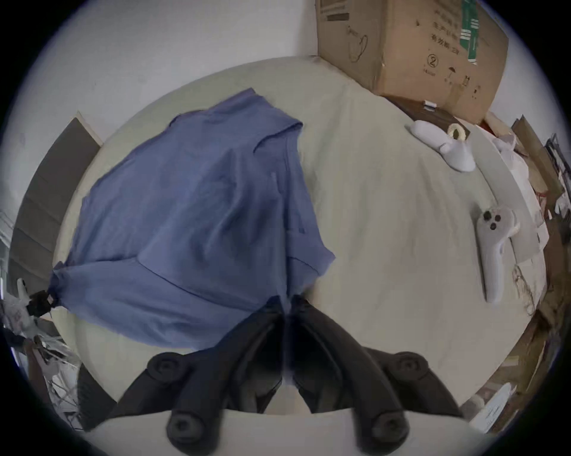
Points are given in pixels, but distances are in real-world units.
point x=419, y=134 distance from point x=316, y=118: 17.6 cm
relative depth point x=142, y=183 wrt point x=404, y=310: 9.6 cm
point x=316, y=118 camera distance: 22.7 cm
